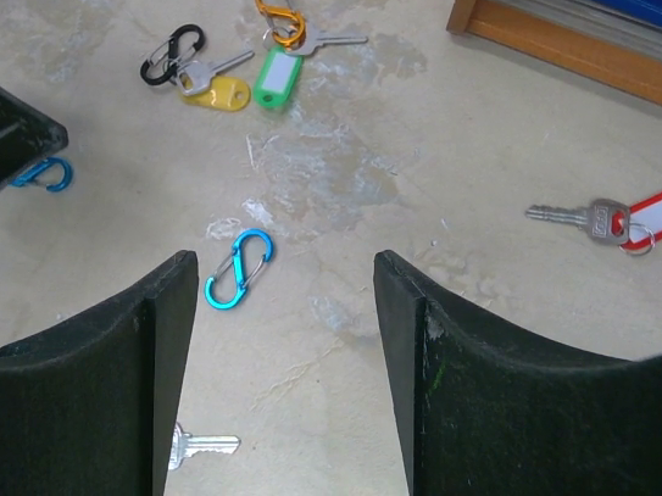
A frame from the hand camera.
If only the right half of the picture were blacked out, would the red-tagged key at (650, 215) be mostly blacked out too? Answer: Yes
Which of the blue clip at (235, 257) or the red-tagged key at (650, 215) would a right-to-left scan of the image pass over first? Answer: The red-tagged key
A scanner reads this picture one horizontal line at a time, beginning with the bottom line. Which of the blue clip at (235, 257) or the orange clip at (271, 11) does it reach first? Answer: The blue clip
